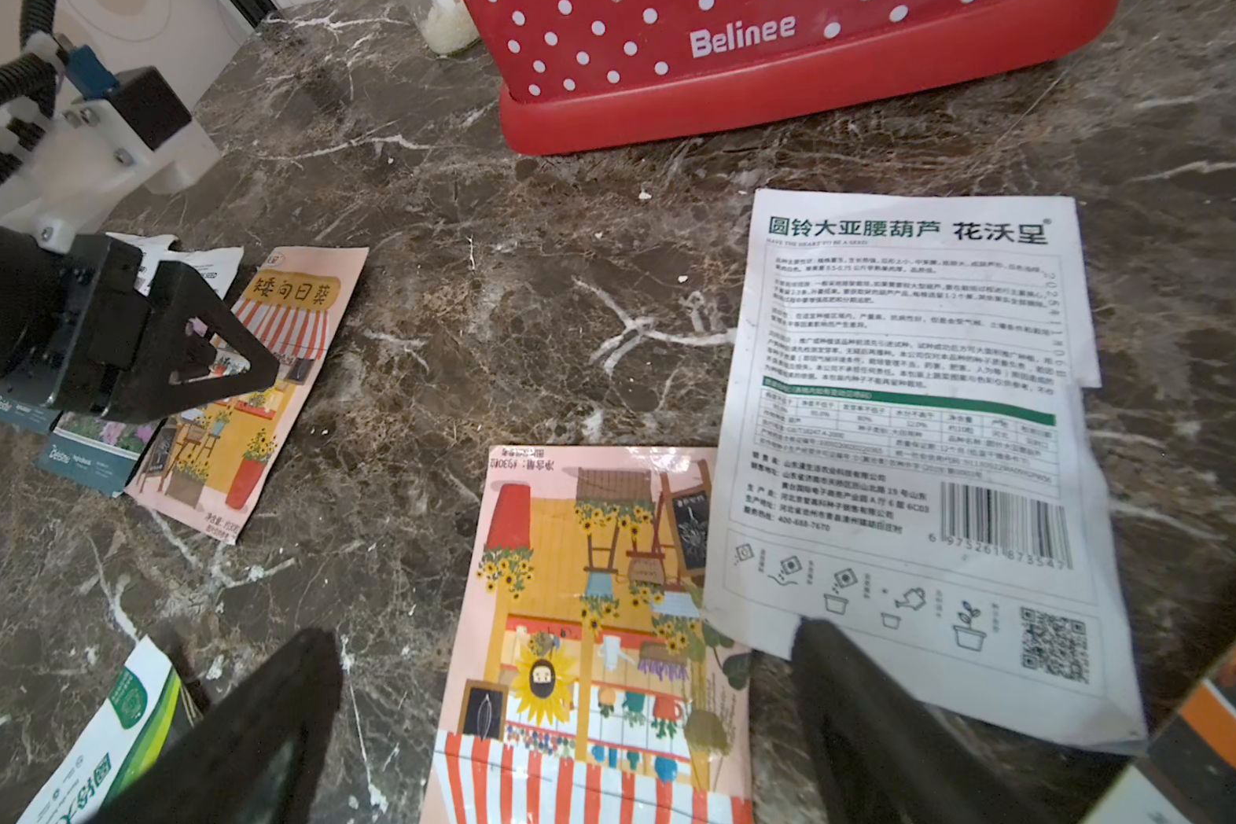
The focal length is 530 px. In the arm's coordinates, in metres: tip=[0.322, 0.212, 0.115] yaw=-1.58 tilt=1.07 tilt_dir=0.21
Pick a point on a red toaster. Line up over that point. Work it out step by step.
Red toaster: at (673, 8)
Where the gripper would land: (675, 679)
Gap right in the picture ≈ 0.038 m
Gap up in the picture ≈ 0.226 m
Picture right, in the arm's axes = (cos(yaw), sin(yaw)) = (cos(-1.58), sin(-1.58)) = (-0.009, -1.000)
Picture up, in the arm's axes = (-sin(yaw), cos(yaw)) = (1.000, -0.009)
Move = gap right * picture right + gap up * picture up = 0.038 * (-0.009, -1.000) + 0.226 * (1.000, -0.009) = (0.226, -0.040) m
New position = tip + move = (0.322, 0.212) + (0.226, -0.040) = (0.548, 0.172) m
Distance to move = sqrt(0.226^2 + (-0.040)^2) = 0.230 m
Lined up before the move (within 0.02 m)? 0.230 >= 0.02, so no
